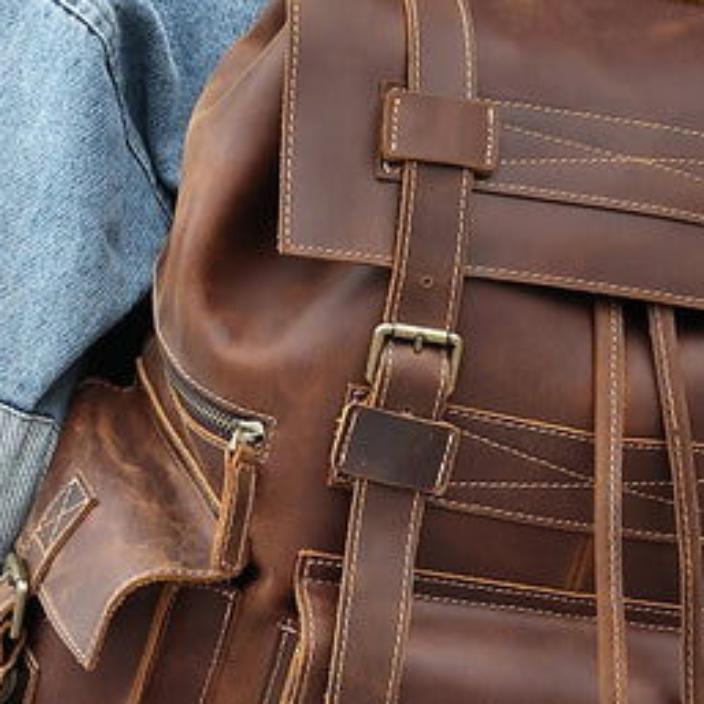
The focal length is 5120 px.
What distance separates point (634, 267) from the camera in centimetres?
244

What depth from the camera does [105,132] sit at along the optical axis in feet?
8.33

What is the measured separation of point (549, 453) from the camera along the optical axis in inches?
95.2

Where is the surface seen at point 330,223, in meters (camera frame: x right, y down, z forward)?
(-0.01, -0.06, 2.35)

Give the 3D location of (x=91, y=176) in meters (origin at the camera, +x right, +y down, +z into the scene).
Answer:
(-0.13, -0.09, 2.53)

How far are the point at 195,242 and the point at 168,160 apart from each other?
1.00 feet

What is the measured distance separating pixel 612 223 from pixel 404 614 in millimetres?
222

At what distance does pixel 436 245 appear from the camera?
2370 mm

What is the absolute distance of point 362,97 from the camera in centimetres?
237

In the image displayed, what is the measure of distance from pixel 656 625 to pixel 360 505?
0.19 metres

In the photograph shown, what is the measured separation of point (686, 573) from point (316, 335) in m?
0.22

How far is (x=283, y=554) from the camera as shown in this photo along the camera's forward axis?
93.5 inches

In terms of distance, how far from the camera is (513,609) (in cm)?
242

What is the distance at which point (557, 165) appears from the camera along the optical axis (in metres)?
2.43

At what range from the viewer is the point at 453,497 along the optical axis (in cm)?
239

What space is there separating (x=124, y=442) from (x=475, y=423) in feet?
0.68

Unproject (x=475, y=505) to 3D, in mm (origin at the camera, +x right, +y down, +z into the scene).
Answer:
(58, 72, 2400)

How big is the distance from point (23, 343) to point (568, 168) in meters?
0.29
